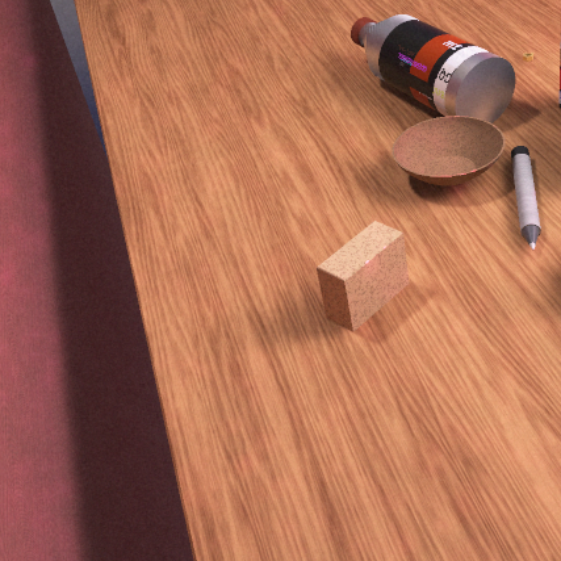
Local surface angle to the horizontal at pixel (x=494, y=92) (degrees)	90°
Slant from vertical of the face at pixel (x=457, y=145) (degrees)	50°
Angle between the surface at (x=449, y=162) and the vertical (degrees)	89°
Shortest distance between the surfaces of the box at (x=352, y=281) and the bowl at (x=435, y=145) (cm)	9.2 centimeters
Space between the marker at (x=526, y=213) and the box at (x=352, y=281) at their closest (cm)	9.5 centimeters
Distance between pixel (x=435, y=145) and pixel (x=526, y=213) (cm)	13.4 centimeters
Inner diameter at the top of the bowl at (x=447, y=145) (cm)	9.2 centimeters
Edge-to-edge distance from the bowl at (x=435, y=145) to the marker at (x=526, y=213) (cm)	1.4 centimeters
